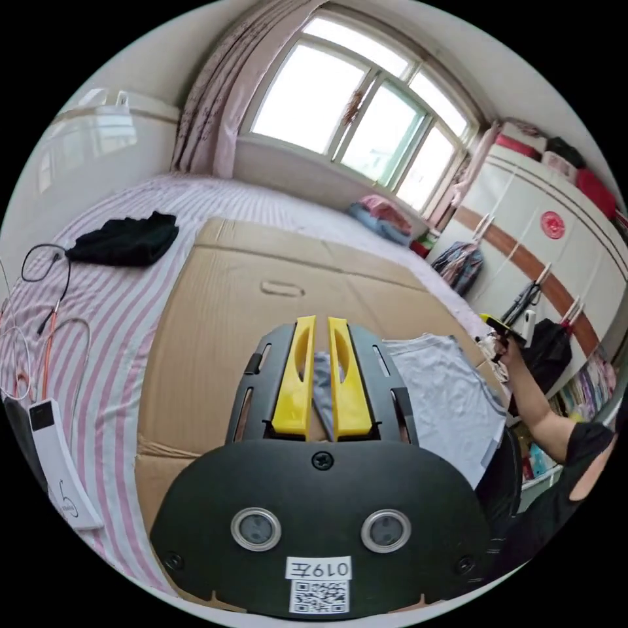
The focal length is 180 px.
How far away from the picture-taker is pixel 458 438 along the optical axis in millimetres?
301

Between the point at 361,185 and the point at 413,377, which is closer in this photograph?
the point at 413,377

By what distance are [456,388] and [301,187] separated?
76.88 inches

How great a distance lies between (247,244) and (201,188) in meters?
0.795

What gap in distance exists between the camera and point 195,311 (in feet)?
0.974

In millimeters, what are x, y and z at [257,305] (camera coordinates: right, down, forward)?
(-124, -28, 377)

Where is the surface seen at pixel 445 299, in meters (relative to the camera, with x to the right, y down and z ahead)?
(0.898, -0.131, 1.092)

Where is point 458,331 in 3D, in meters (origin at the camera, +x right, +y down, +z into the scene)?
(0.712, 0.065, 0.758)

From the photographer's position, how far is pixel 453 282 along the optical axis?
186.7cm

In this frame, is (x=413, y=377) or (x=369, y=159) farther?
(x=369, y=159)

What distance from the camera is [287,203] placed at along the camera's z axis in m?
1.225

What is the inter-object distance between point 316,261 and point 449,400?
60.1 centimetres

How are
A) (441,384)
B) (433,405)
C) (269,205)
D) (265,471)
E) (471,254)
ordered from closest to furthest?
(265,471), (433,405), (441,384), (269,205), (471,254)

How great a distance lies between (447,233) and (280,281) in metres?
2.728

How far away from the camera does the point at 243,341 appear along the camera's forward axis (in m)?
0.300

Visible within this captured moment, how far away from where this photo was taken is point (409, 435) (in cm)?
5.7

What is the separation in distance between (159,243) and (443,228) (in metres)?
3.219

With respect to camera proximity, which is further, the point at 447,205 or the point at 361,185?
the point at 447,205

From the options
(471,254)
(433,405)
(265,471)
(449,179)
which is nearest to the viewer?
(265,471)

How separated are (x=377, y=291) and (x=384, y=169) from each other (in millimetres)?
2299

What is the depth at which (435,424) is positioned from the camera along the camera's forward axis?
1.019 ft

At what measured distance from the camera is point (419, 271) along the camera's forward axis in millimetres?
1287

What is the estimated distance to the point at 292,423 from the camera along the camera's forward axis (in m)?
0.063
